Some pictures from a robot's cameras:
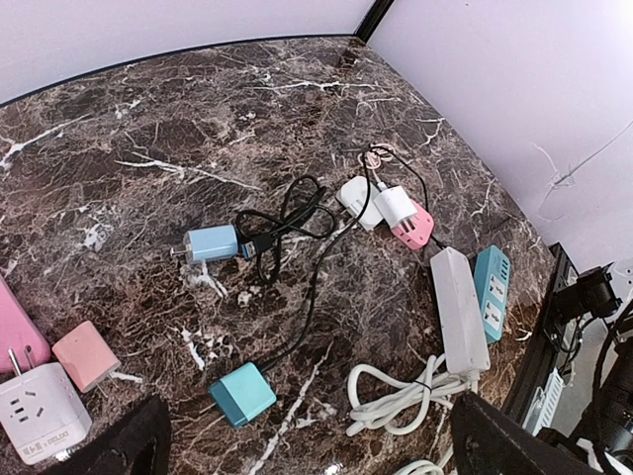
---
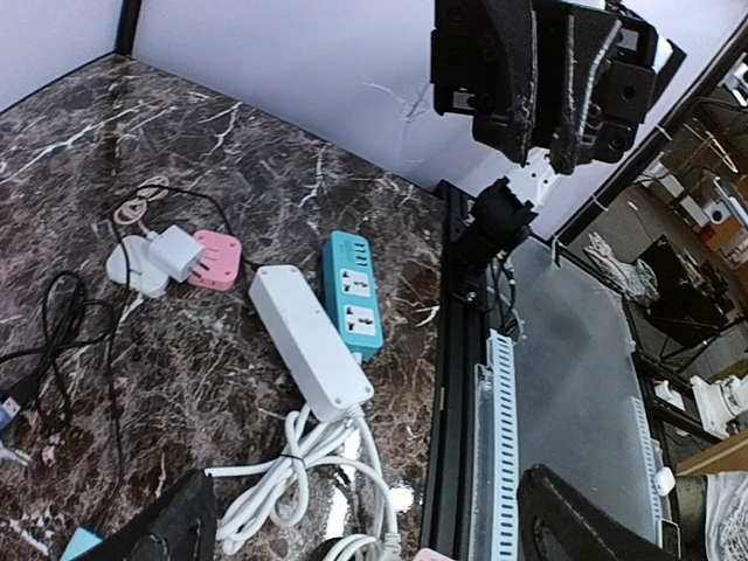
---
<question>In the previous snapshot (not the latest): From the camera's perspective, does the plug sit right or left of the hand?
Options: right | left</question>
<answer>left</answer>
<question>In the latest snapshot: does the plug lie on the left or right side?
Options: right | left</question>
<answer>left</answer>
